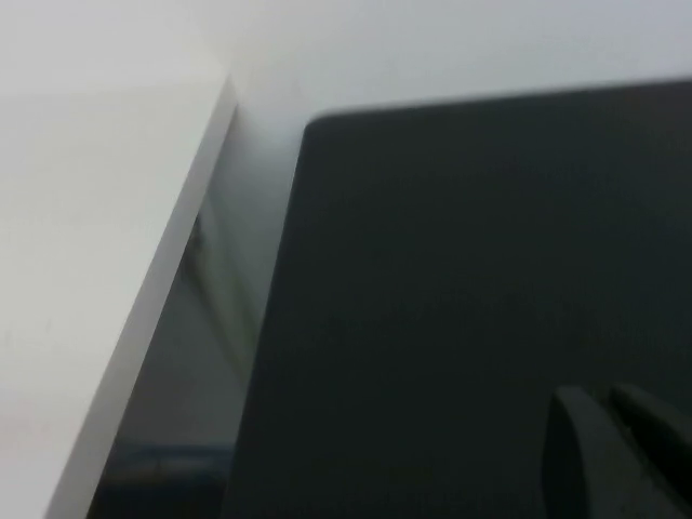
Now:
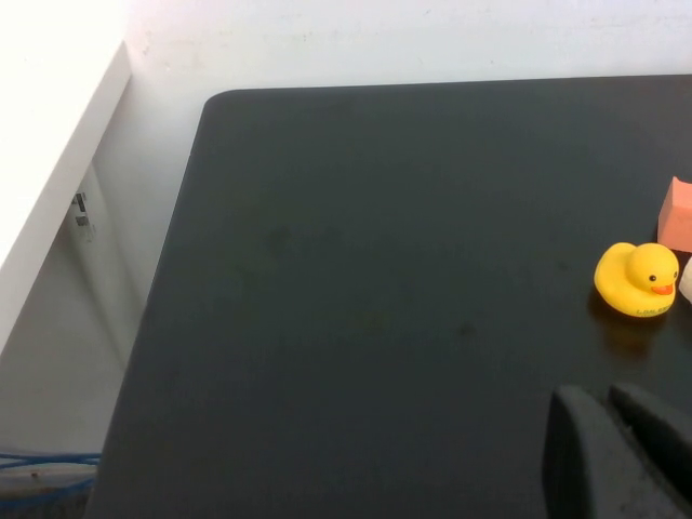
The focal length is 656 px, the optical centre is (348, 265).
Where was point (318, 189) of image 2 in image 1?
[416, 205]
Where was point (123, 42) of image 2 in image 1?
[229, 75]
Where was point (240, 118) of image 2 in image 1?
[339, 138]
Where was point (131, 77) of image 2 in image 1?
[237, 106]
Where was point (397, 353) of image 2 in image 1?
[502, 366]
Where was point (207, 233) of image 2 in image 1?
[314, 253]
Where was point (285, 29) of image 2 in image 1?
[379, 49]
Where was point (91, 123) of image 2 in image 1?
[205, 154]
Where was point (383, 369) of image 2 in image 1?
[489, 383]
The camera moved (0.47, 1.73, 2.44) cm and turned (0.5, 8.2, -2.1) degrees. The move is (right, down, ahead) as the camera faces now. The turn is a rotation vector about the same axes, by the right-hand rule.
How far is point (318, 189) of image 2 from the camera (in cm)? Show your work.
In image 1: (416, 205)
Lens distortion: small
Corrected for the turn = (416, 205) rotated by (-0.5, -8.2, 2.1) degrees = (324, 212)
Parallax in y = 212 - 189 = 23 px
Pixels from centre = 212 - 265 = -53 px
Depth = (focal length × move down - pixels from centre × move ahead) / parallax = (656 × 1.73 - (-53) × 2.44) / 23 = (1134.88 - (-129.32)) / 23 = 1264.2 / 23 = 55.0 cm
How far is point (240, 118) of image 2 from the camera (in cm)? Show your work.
In image 1: (339, 138)
Lens distortion: small
Corrected for the turn = (339, 138) rotated by (-0.5, -8.2, 2.1) degrees = (249, 140)
Parallax in y = 140 - 118 = 22 px
Pixels from centre = 140 - 265 = -125 px
Depth = (focal length × move down - pixels from centre × move ahead) / parallax = (656 × 1.73 - (-125) × 2.44) / 22 = (1134.88 - (-305)) / 22 = 1439.88 / 22 = 65.4 cm
